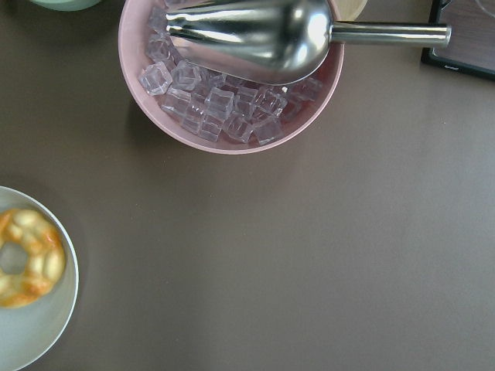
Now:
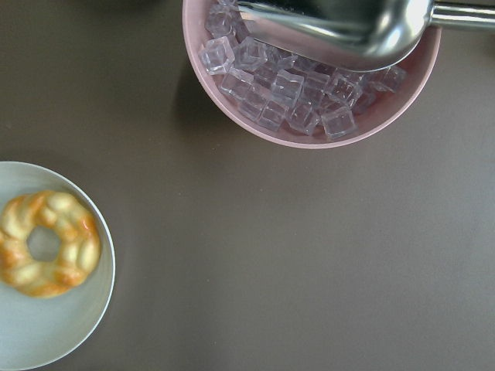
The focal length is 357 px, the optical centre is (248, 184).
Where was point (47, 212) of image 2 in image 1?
[13, 228]
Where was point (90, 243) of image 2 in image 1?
[55, 254]
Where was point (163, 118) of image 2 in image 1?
[118, 137]
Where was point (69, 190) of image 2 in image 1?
[33, 207]
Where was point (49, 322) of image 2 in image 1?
[20, 331]
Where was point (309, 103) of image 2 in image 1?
[243, 115]
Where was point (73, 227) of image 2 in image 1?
[38, 240]
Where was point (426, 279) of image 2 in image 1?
[367, 267]
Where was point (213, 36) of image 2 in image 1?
[155, 62]
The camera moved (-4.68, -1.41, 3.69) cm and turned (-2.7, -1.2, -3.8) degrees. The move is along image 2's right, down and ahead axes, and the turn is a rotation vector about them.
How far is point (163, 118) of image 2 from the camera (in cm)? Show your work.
Match in image 1: (118, 137)
Lens distortion: small
With the camera's turn undone = (118, 137) rotated by (2.7, 1.2, 3.8) degrees = (129, 112)
Disparity in x = 129 - 163 = -34 px
Pixels from centre = 129 - 248 = -119 px
Depth = (focal length * move right - pixels from centre * move ahead) / disparity = (357 * (-4.68) - (-119) * 3.69) / (-34) = (-1670.76 - (-439.11)) / (-34) = -1231.65 / (-34) = 36.2 cm
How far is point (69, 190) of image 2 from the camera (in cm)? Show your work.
Match in image 1: (33, 207)
Lens distortion: small
With the camera's turn undone = (33, 207) rotated by (2.7, 1.2, 3.8) degrees = (43, 176)
Disparity in x = 43 - 69 = -26 px
Pixels from centre = 43 - 248 = -205 px
Depth = (focal length * move right - pixels from centre * move ahead) / disparity = (357 * (-4.68) - (-205) * 3.69) / (-26) = (-1670.76 - (-756.45)) / (-26) = -914.31 / (-26) = 35.2 cm
